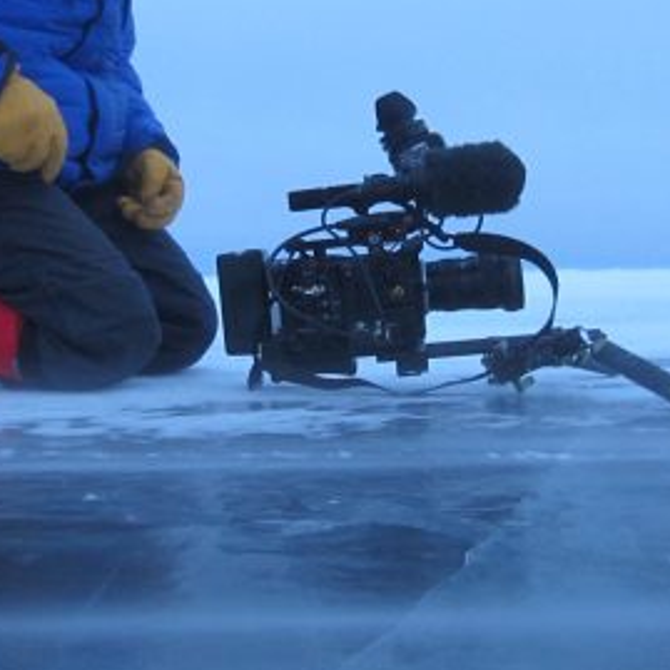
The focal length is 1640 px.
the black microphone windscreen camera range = 2.0 m.
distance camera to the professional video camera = 2.1 m.
